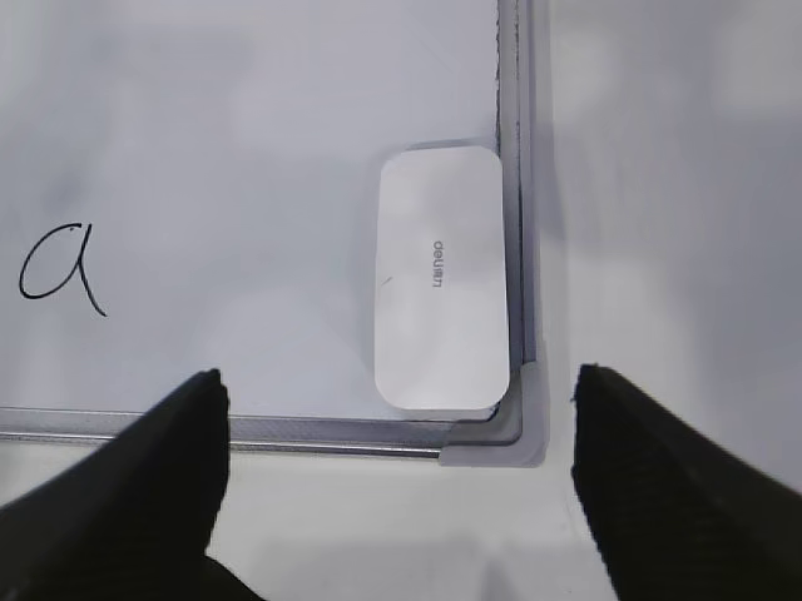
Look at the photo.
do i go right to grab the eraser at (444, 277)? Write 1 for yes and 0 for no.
1
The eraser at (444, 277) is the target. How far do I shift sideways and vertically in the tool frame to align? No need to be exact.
The gripper should go 3 cm to the right and 6 cm down.
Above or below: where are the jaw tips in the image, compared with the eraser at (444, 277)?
The jaw tips appear below the eraser at (444, 277) in the image.
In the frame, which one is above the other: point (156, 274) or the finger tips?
In the frame, point (156, 274) is above the finger tips.
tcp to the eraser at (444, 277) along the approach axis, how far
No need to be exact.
19 cm more.
